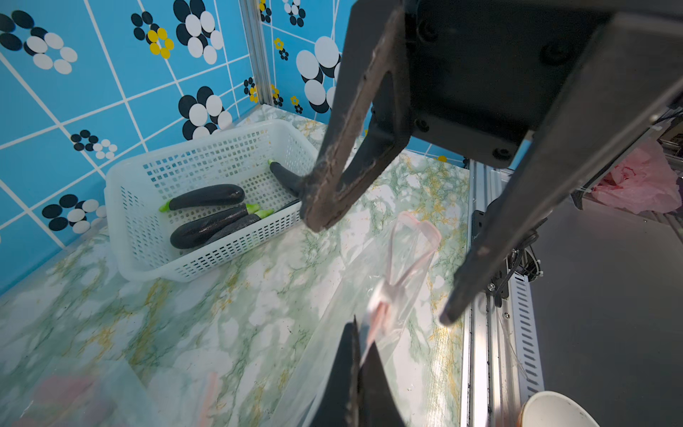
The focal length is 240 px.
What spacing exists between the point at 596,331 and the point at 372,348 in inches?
23.91

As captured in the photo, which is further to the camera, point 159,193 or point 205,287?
point 159,193

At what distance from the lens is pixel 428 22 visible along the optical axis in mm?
89

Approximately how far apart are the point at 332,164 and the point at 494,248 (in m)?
0.055

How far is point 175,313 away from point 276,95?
0.721 m

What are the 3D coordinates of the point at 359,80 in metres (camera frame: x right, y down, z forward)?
(0.002, -0.039, 0.083)

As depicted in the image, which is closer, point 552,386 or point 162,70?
point 552,386

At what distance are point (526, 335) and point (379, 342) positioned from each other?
266 millimetres

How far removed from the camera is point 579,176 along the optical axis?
56 mm

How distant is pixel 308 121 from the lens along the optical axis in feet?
2.623

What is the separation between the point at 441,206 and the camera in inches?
24.06

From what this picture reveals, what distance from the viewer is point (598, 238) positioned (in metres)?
0.595

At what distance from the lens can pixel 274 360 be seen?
14.39 inches

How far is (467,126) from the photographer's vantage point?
0.111 meters

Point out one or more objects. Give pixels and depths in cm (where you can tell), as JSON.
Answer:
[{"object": "bag", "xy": [402, 273]}, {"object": "white basket", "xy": [122, 207], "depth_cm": 38.8}]

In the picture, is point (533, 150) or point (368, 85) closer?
point (533, 150)

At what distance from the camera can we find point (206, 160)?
0.529m

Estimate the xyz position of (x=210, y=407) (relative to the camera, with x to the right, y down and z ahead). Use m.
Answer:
(-0.193, 0.262, 0.324)
